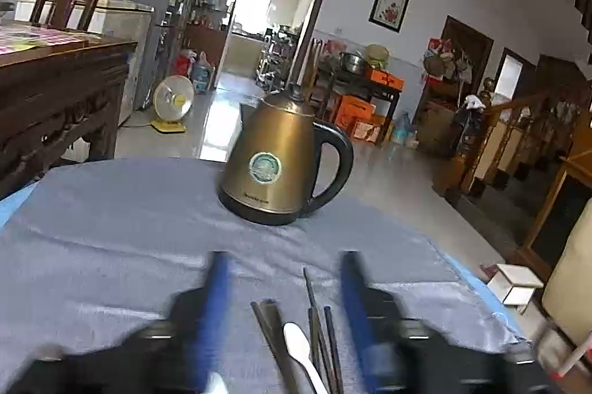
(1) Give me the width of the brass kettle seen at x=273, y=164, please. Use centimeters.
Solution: Approximately 21.8 centimeters.
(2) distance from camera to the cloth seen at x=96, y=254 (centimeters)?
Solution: Somewhere near 40.7 centimeters.
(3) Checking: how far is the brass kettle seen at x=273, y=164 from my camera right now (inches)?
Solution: It's 23.2 inches away.
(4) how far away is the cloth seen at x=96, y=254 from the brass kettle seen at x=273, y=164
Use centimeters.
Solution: I'd say 30.9 centimeters.
